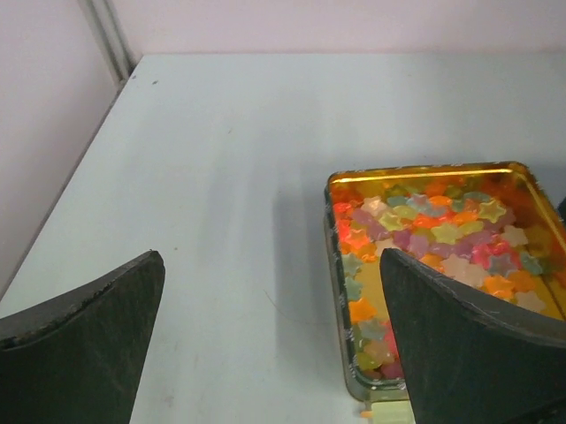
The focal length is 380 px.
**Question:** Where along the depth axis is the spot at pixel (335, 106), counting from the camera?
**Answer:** ~18.3 inches

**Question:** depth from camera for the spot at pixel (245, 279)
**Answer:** ~12.7 inches

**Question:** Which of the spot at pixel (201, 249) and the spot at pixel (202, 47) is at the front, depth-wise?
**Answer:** the spot at pixel (201, 249)

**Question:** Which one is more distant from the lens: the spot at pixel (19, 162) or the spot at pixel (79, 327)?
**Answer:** the spot at pixel (19, 162)

